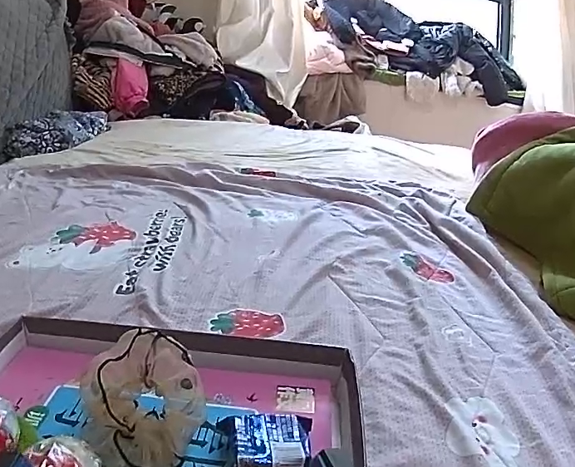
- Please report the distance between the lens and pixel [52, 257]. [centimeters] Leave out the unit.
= 59.5
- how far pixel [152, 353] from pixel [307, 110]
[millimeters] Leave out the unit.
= 2461
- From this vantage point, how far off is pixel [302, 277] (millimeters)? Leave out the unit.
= 604
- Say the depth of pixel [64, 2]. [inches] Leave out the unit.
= 66.8
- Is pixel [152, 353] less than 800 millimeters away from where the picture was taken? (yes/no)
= yes
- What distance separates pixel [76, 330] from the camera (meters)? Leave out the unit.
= 0.422
